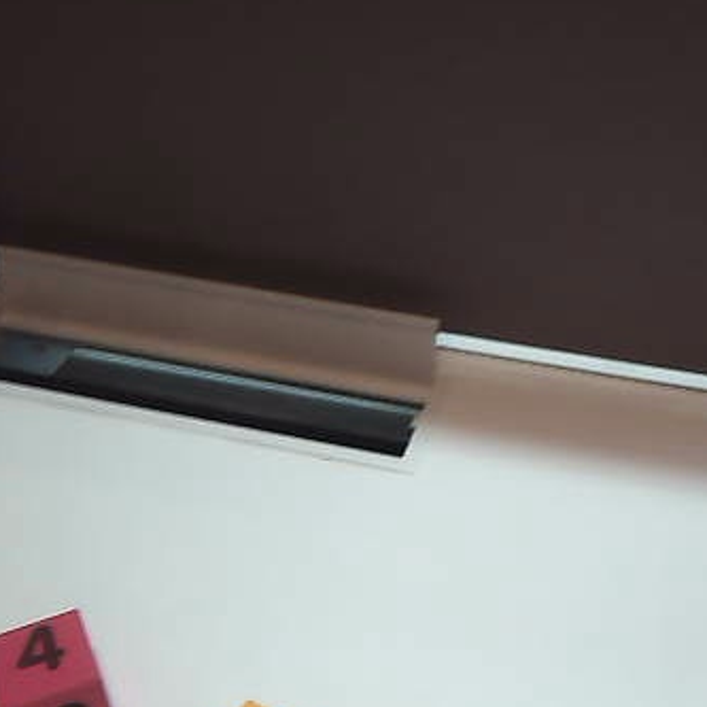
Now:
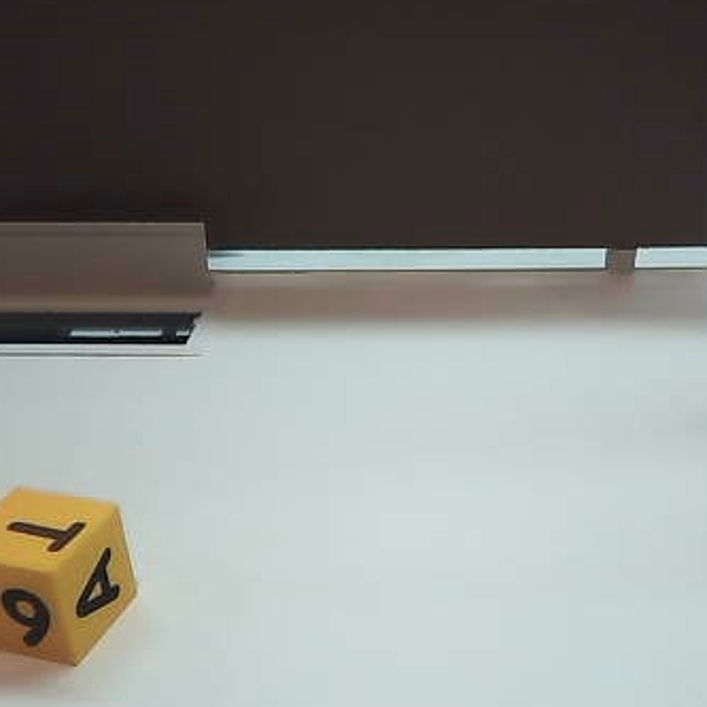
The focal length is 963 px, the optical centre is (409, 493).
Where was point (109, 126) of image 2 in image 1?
[362, 215]
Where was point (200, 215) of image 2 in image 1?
[437, 313]
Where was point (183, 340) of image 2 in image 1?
[402, 450]
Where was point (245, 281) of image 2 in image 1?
[467, 364]
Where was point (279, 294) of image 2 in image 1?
[497, 393]
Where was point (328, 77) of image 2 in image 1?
[588, 204]
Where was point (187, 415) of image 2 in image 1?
[396, 561]
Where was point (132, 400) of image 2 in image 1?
[347, 529]
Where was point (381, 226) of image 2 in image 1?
[612, 341]
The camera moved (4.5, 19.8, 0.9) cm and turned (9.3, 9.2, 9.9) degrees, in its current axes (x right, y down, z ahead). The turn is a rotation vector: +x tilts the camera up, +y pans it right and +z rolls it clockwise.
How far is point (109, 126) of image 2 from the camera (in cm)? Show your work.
In image 1: (362, 215)
Lens distortion: small
Corrected for the turn = (362, 215) rotated by (-9.3, -9.2, -9.9) degrees = (175, 398)
Parallax in y = 398 - 126 = 272 px
Pixels from centre = 398 - 493 = -95 px
Depth = (focal length * move down - pixels from centre * move ahead) / parallax = (963 * 19.8 - (-95) * 0.9) / 272 = (19067.4 - (-85.5)) / 272 = 19152.9 / 272 = 70.4 cm
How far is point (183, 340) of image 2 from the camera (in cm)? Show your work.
In image 1: (402, 450)
Lens distortion: small
Corrected for the turn = (402, 450) rotated by (-9.3, -9.2, -9.9) degrees = (252, 622)
Parallax in y = 622 - 340 = 282 px
Pixels from centre = 622 - 493 = 129 px
Depth = (focal length * move down - pixels from centre * move ahead) / parallax = (963 * 19.8 - 129 * 0.9) / 282 = (19067.4 - 116.1) / 282 = 18951.3 / 282 = 67.2 cm
